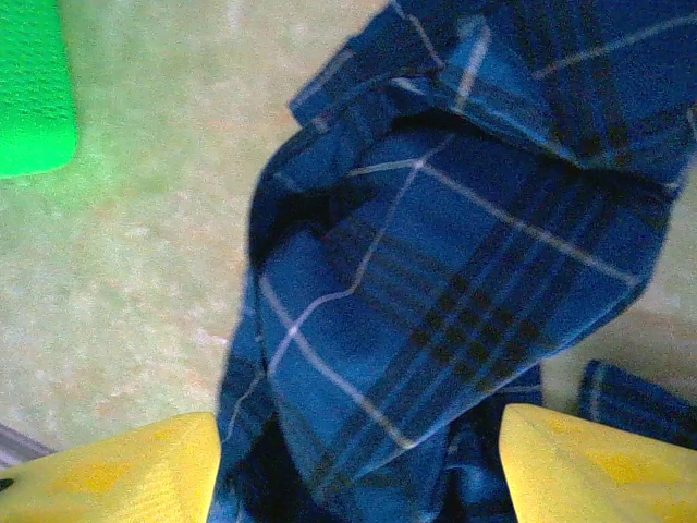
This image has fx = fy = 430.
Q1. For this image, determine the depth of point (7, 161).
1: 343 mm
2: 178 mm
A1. 1

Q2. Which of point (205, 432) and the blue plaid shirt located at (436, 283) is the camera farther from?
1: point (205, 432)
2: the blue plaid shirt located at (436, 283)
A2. 2

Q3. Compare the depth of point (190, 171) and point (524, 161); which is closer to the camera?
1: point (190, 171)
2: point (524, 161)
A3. 2

